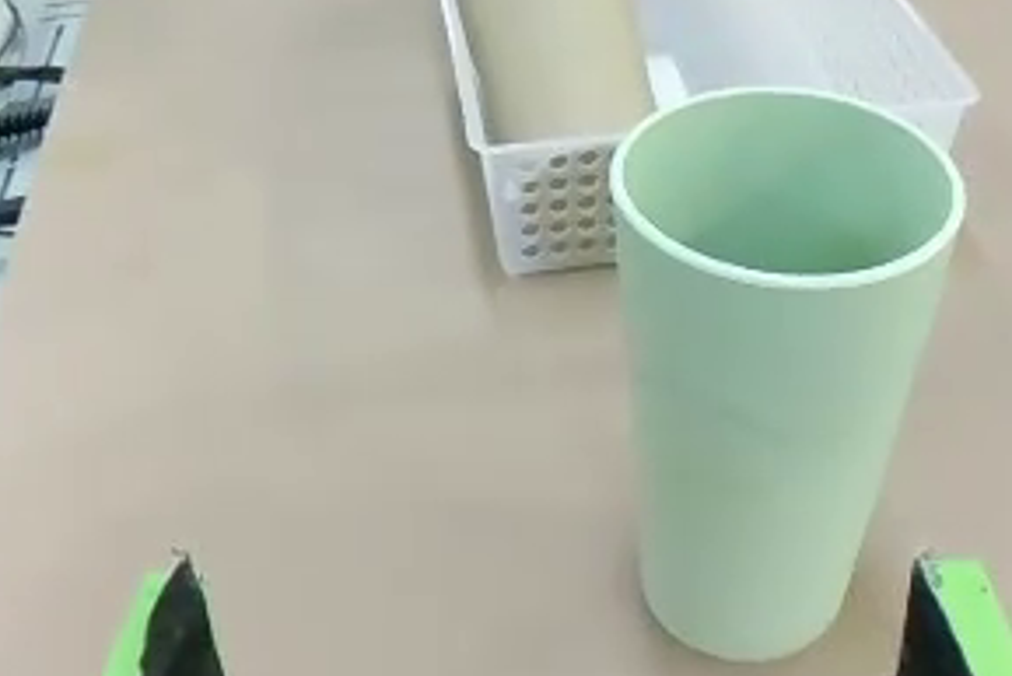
**how wide is the mint cup, more than 5 in? Return a boolean.**
false

**What's the depth of the mint cup in this frame? Tell me briefly.**
The depth is 11.4 in.

